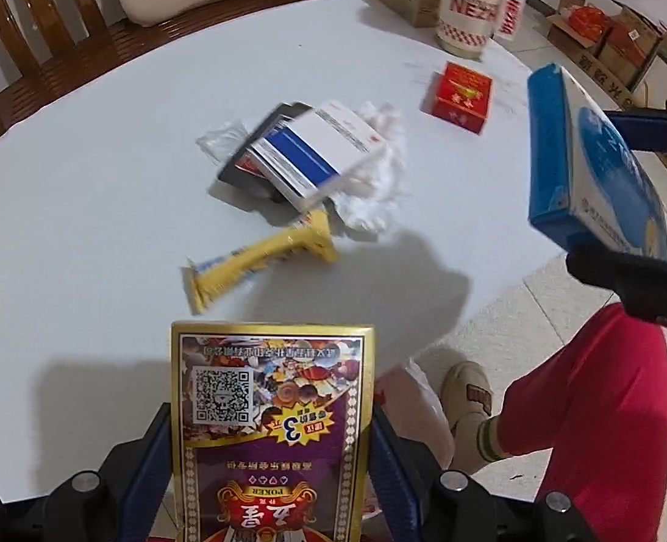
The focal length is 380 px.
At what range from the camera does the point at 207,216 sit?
28.5 cm

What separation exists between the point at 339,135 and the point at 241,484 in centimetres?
23.8

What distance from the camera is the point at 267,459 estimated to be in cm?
9.5

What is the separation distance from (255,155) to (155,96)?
205 mm

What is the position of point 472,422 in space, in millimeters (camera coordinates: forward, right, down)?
(620, 268, 268)

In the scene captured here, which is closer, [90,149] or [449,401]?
[90,149]

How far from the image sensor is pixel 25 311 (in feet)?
0.78

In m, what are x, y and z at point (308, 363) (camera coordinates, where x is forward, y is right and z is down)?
(0.102, -0.007, 0.025)

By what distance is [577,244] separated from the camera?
102 mm

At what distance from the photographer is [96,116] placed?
0.34 meters

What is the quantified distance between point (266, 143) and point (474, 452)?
60.3cm

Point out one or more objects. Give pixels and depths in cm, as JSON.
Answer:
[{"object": "dark pack", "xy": [249, 172], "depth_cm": 27.3}, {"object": "white round table", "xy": [78, 197], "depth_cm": 28.9}, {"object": "blue-striped white box", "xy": [313, 151], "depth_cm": 25.8}, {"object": "red box", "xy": [459, 96], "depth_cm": 33.9}, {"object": "yellow wrapper", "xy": [258, 264], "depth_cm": 24.8}]

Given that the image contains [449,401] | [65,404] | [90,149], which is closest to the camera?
[65,404]

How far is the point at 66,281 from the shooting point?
252 millimetres

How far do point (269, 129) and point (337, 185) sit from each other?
0.09 m

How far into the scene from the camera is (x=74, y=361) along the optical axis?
0.23 m

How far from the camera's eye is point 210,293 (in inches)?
9.43

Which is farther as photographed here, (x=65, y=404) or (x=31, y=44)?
(x=31, y=44)
